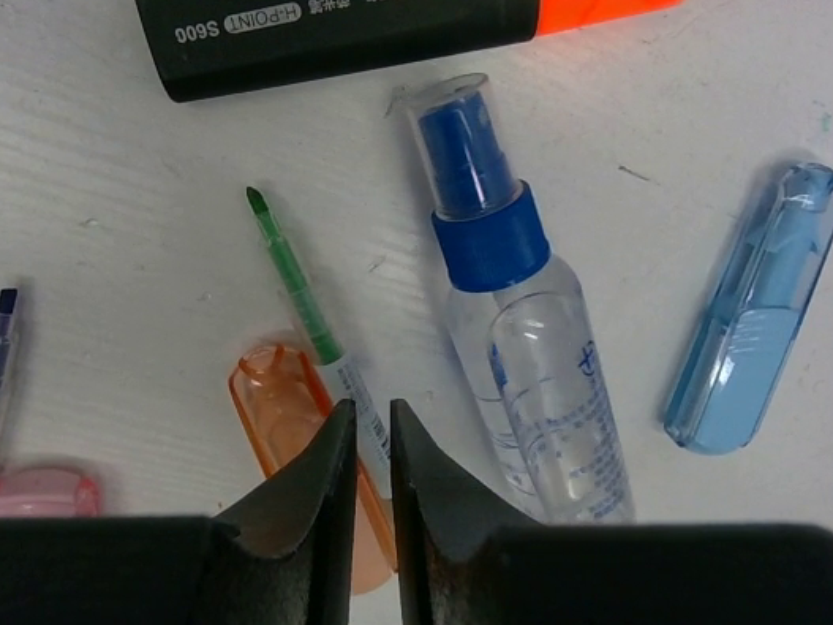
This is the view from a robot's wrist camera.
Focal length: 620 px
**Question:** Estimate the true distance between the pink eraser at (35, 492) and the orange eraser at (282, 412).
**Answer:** It's about 65 mm.

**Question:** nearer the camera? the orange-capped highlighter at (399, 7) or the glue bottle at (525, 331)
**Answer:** The orange-capped highlighter is in front.

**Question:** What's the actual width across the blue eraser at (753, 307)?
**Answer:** Close to 25 mm.

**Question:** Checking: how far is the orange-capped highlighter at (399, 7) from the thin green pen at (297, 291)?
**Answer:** Estimated: 64 mm.

